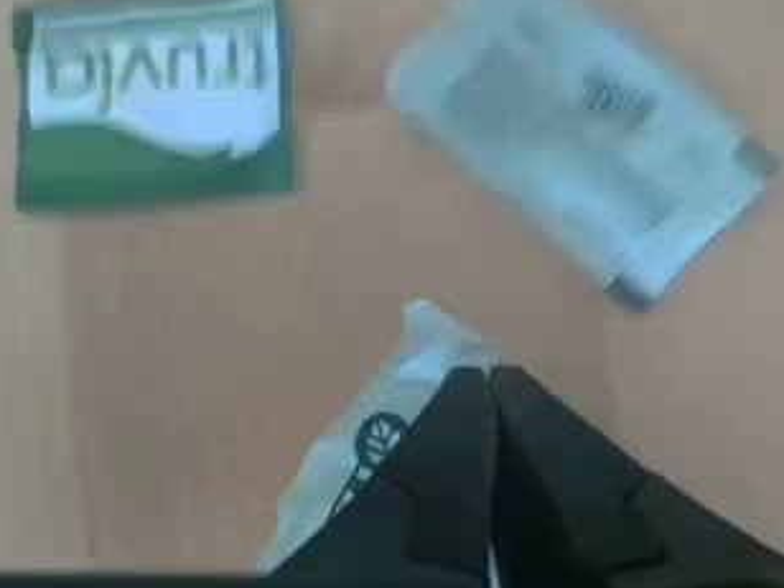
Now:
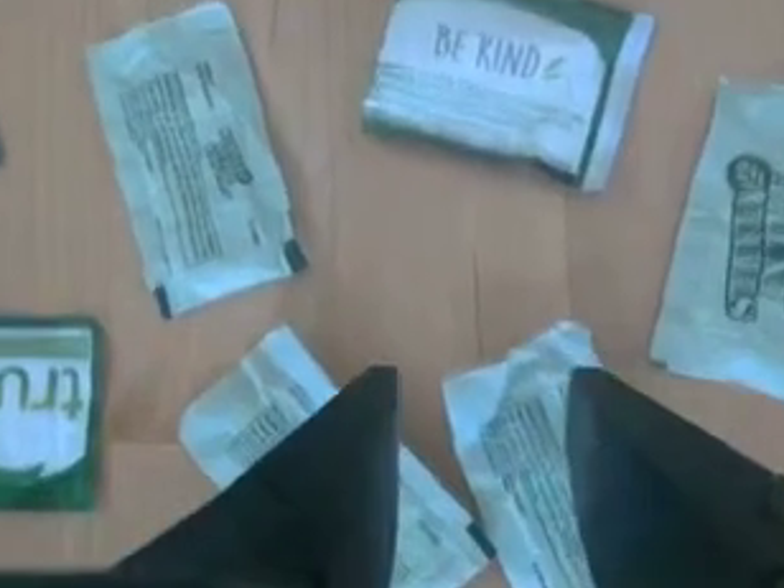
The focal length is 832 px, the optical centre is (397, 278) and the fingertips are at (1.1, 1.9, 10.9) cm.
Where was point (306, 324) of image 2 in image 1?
out of view
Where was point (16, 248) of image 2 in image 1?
out of view
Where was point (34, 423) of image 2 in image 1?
[216, 99]
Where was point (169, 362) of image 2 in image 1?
[365, 14]
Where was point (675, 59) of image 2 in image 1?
out of view
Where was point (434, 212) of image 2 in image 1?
out of view
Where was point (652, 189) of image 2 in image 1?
out of view
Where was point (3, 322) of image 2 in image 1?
out of view
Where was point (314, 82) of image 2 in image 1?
out of view
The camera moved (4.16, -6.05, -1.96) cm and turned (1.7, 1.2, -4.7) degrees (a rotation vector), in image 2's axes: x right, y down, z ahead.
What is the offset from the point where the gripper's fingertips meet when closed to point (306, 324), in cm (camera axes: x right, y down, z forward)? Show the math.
Match in image 1: out of view, so can't triangulate
Depth: about 16.8 cm
Right of the camera = (x - centre x) * depth / focal length = (306 - 397) * 16.8 / 832 = -1.8 cm
Down from the camera = (y - centre y) * depth / focal length = (324 - 278) * 16.8 / 832 = 0.9 cm
Offset = (right, down, depth) - fingertips = (-1.8, 0.9, 16.8) - (1.1, 1.9, 10.9) = (-2.9, -1.0, 5.9) cm
Between the fingers? no
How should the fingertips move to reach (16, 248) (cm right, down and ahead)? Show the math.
Match in image 1: out of view, so can't triangulate
Depth: about 17.5 cm
Right of the camera = (x - centre x) * depth / focal length = (16 - 397) * 17.5 / 832 = -8.0 cm
Down from the camera = (y - centre y) * depth / focal length = (248 - 278) * 17.5 / 832 = -0.6 cm
Offset = (right, down, depth) - fingertips = (-8.0, -0.6, 17.5) - (1.1, 1.9, 10.9) = (-9.1, -2.5, 6.6) cm
Between the fingers? no
